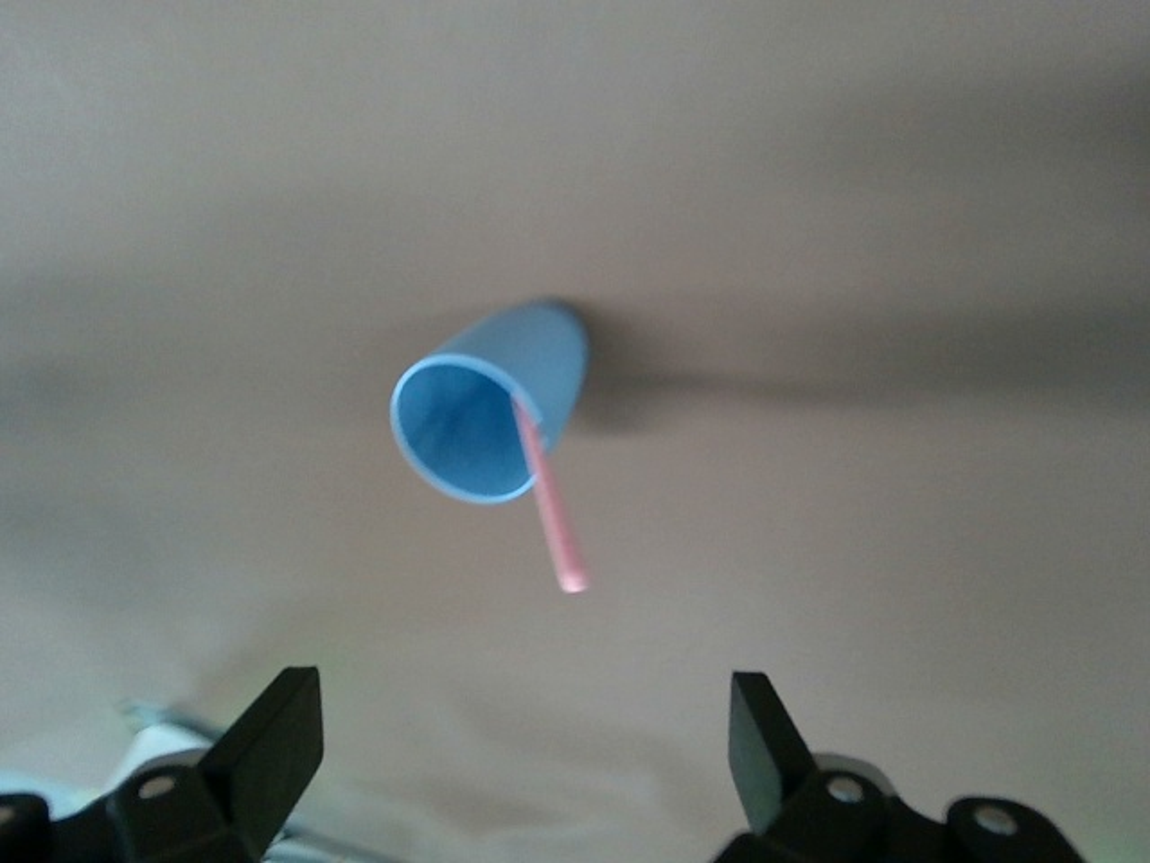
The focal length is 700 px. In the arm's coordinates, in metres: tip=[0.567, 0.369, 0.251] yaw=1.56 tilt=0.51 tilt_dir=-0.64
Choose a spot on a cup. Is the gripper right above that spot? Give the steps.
Cup: pixel (453, 418)
Where the gripper would land: (699, 320)
Offset right in the image: about -0.117 m
Offset up in the image: about -0.042 m
Image right, in the arm's axes = (cos(yaw), sin(yaw)) = (cos(1.56), sin(1.56)) = (0.011, 1.000)
Image up, in the arm's axes = (-sin(yaw), cos(yaw)) = (-1.000, 0.011)
Move = offset right * image right + offset up * image up = -0.117 * (0.011, 1.000) + (-0.042) * (-1.000, 0.011) = (0.041, -0.117) m
New position = tip + move = (0.567, 0.369) + (0.041, -0.117) = (0.608, 0.252) m
Distance to move = sqrt(0.041^2 + (-0.117)^2) = 0.124 m
Lined up (within 0.02 m)? 0.124 >= 0.02, so no
